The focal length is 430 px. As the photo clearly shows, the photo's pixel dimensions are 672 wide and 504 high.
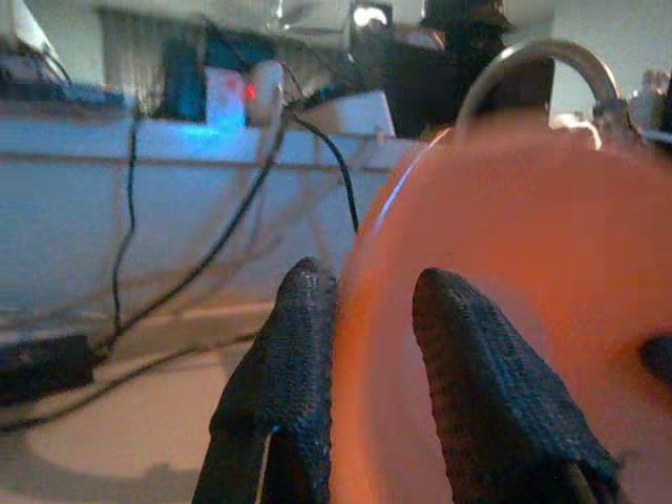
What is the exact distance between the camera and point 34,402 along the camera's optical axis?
0.35m

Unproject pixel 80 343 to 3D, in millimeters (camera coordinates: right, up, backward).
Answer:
(-243, -84, -392)

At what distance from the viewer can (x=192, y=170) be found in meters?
0.42

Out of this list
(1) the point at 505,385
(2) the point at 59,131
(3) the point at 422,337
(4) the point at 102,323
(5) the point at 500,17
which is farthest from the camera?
(5) the point at 500,17

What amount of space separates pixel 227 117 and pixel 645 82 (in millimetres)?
621

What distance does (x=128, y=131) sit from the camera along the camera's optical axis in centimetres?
37.6

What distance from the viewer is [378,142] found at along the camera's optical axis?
1.556 ft

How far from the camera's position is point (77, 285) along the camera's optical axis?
401mm

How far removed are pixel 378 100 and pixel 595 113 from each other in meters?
0.21

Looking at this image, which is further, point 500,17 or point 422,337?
point 500,17

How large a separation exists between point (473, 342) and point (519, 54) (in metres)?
0.45

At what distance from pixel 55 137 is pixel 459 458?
0.41 meters

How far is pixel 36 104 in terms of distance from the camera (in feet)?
1.07

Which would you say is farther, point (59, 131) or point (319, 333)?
point (59, 131)

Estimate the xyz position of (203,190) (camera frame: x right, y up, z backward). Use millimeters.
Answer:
(-141, 65, -433)

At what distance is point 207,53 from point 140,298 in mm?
276

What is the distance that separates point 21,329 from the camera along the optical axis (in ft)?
1.28

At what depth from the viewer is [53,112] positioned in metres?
0.34

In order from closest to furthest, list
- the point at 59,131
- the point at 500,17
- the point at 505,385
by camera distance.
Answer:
the point at 505,385 < the point at 59,131 < the point at 500,17

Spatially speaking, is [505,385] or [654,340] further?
[654,340]

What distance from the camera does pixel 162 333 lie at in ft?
1.46

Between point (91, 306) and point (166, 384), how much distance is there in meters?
0.11

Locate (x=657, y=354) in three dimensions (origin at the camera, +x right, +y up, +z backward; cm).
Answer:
(13.1, -4.1, -17.4)
